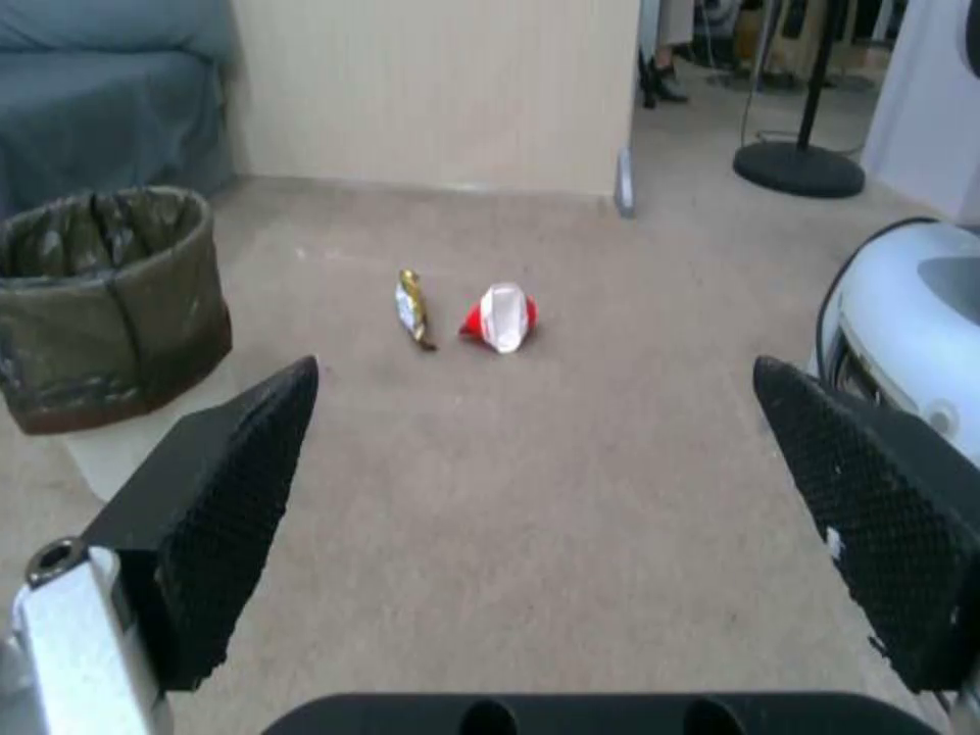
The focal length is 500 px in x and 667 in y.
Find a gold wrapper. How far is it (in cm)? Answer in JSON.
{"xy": [411, 307], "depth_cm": 96.7}
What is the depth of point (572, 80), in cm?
146.8
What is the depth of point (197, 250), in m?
0.603
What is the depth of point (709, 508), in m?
0.670
